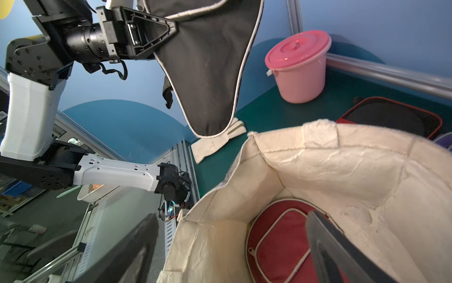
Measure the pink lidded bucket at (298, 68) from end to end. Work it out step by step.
Real size ≈ 24.2 cm
Endpoints: (287, 37), (321, 91)
Size in the image = √((321 − 287)² + (91 − 37)²) = 64 px
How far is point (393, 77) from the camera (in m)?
0.465
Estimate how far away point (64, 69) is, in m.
0.272
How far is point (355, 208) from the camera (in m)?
0.289
